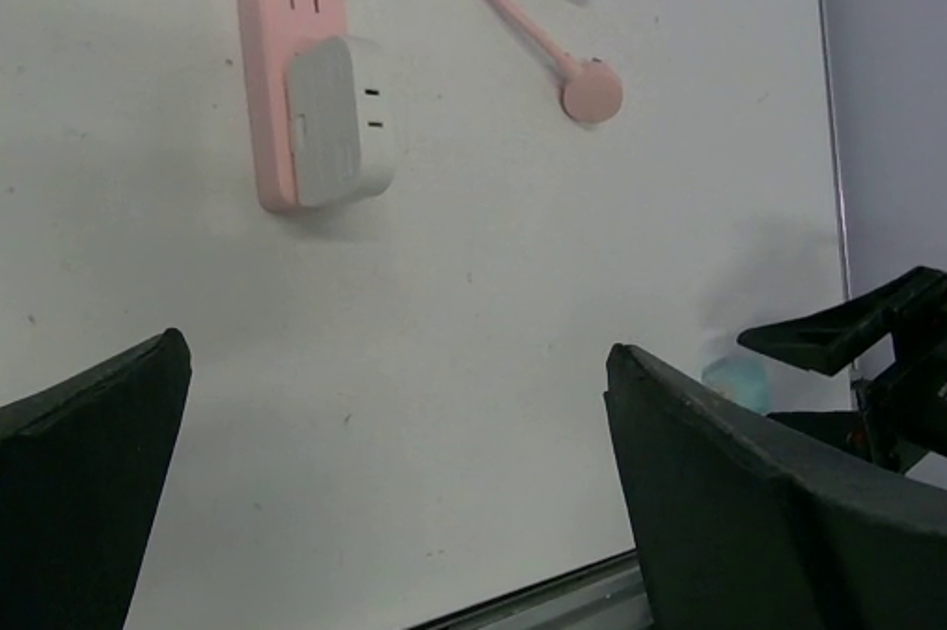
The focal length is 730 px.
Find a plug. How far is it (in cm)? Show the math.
Location: (338, 88)
Opposite edges: (331, 38), (349, 199)
Size in pixels = sqrt((349 - 331)^2 + (199 - 38)^2) = 162 px
True size ≈ 6.5 cm
Distance from the camera = focal length * true size / size in pixels = 730 * 6.5 / 162 = 29.3 cm
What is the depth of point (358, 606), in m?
0.358
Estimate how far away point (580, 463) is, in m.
0.458
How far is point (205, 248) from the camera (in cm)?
32.6
